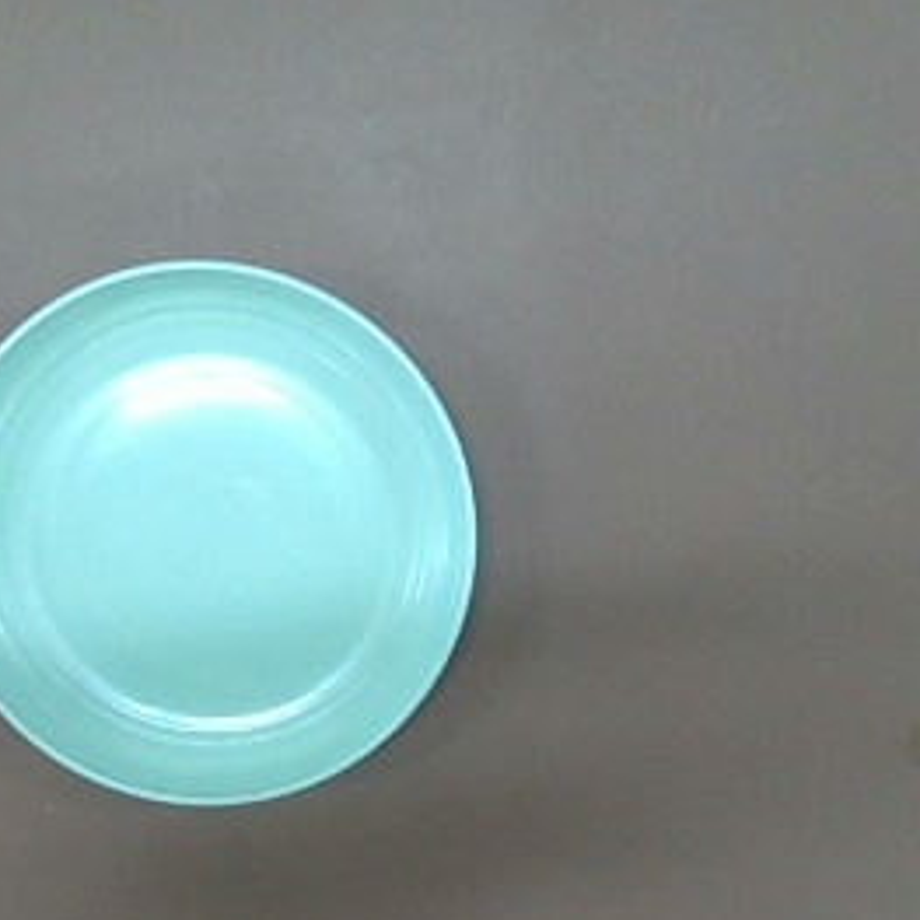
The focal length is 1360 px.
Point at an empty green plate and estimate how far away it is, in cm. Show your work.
Position in the image: (208, 540)
Endpoints: (202, 264), (202, 806)
Size in pixels = 806 - 264 = 542 px
True size ~ 19.7 cm
Distance from the camera = focal length * true size / size in pixels = 1360 * 19.7 / 542 = 49.4 cm
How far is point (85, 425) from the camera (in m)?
0.50
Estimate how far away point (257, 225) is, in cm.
49.3
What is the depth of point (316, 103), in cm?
48.4
